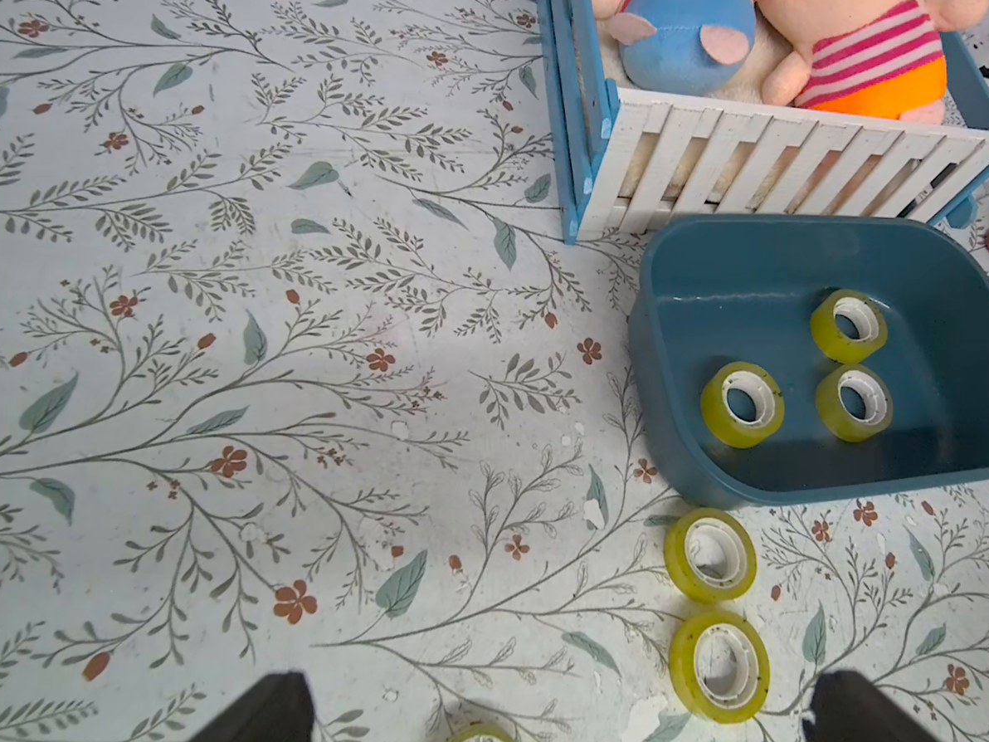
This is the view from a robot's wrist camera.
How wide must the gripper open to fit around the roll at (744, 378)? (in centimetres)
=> 4.9 centimeters
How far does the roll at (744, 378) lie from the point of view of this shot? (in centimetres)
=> 35.7 centimeters
